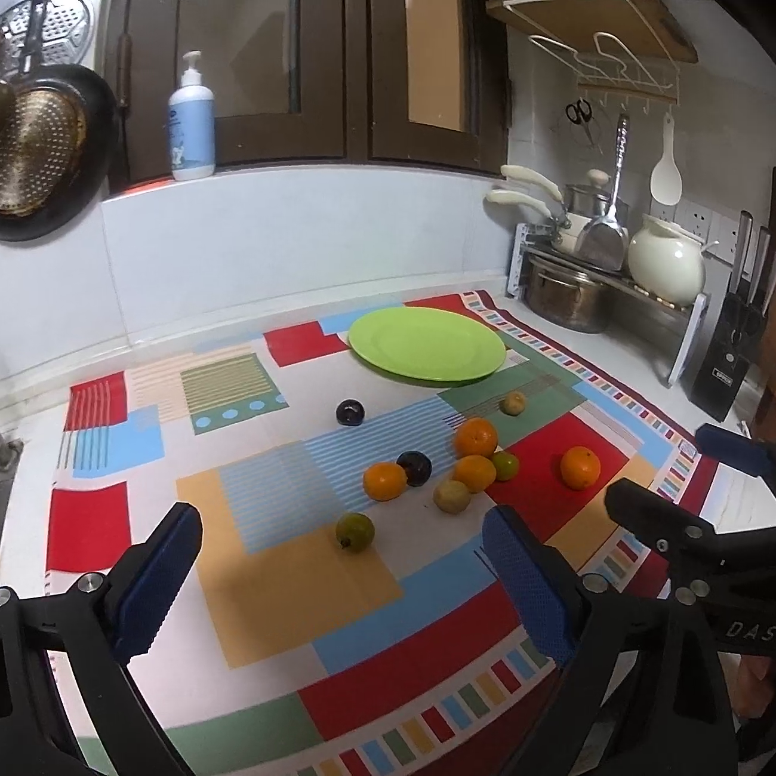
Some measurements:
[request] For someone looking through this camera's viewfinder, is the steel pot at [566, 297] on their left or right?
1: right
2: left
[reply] 1
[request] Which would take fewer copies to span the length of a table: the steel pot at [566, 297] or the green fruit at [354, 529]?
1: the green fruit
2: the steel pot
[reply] 2
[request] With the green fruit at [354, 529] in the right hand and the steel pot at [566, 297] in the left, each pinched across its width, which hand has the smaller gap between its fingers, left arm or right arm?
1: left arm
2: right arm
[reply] 2
